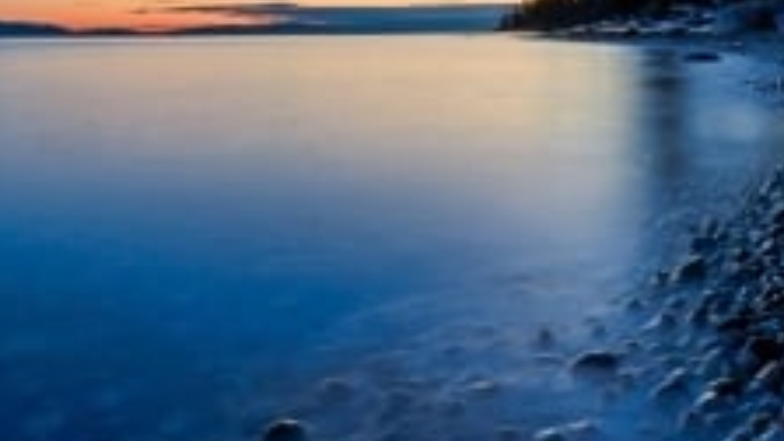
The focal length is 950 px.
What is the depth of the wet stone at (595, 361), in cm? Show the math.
Opposite edges: (573, 361), (619, 361)
Physical span: about 15.5 cm
Span in pixels = 619 - 573 = 46 px
Distance = focal length * physical span / span in pixels = 950 * 15.5 / 46 = 320.1 cm
